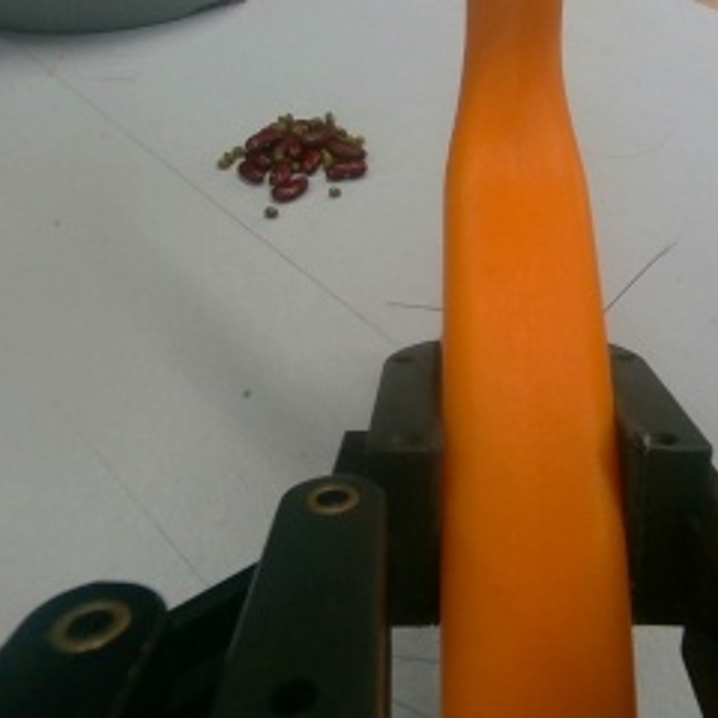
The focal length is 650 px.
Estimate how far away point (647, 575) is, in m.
0.078
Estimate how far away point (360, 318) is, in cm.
23.1
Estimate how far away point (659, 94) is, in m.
0.321
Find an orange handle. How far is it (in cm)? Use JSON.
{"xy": [537, 617], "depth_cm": 7.2}
